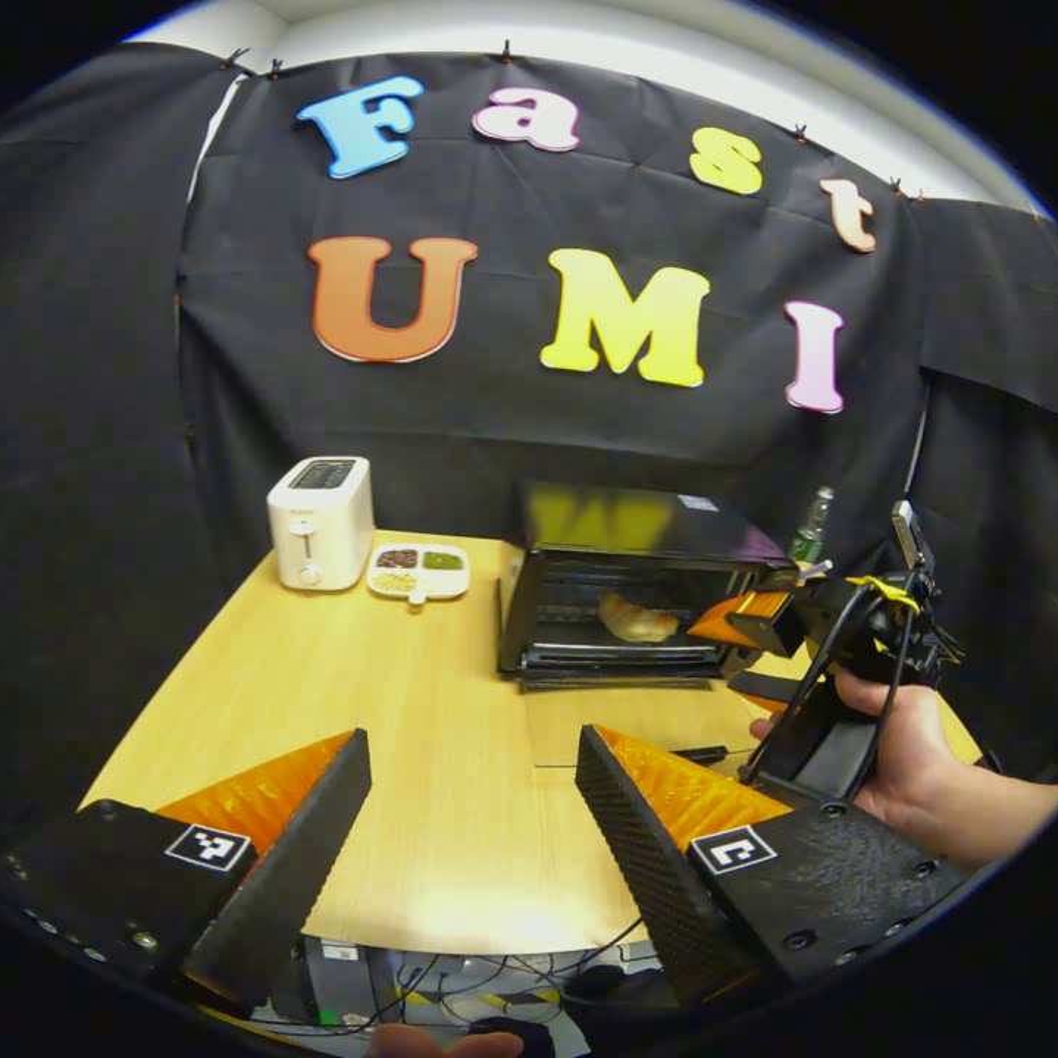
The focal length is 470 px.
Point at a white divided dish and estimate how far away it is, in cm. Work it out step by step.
Location: (401, 575)
Opposite edges: (366, 575), (469, 575)
Apparent size = 469 − 366 = 103 px
True size ≈ 14.9 cm
Depth = focal length × true size / apparent size = 470 × 14.9 / 103 = 68.0 cm
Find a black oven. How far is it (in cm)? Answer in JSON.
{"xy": [661, 553], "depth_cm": 43.9}
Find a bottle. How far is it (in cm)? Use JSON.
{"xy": [805, 548], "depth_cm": 69.2}
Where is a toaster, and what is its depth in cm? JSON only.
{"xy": [316, 497], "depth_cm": 56.3}
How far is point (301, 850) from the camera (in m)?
0.077
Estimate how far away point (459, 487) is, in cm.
86.4
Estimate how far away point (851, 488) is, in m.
0.850
